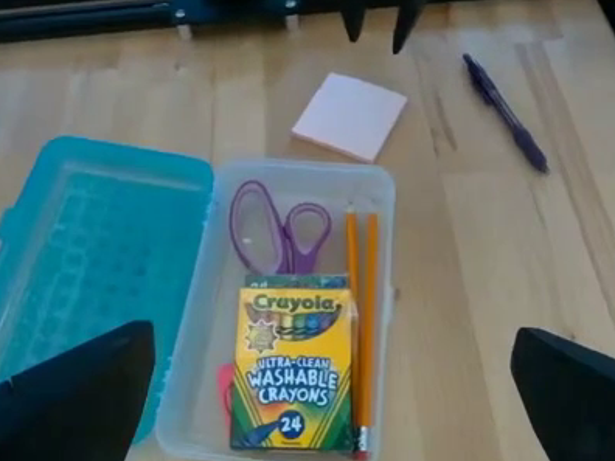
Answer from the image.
Q1. gripper aperture needed for the pink notepad? Roughly is fine. Say it as you would aloud.
A1. three inches

Q2. How wide is the yellow-green crayon box from the gripper's point of view? Roughly is fine. Say it as you would aloud.
A2. three inches

Q3. Where along the depth axis is the pink notepad, counting from the camera? Roughly is fine. Say it as you would aloud.
A3. seventeen inches

Q4. how far away is the yellow-green crayon box from the camera in this shot
Roughly is fine. Say it as you would aloud.
A4. eleven inches

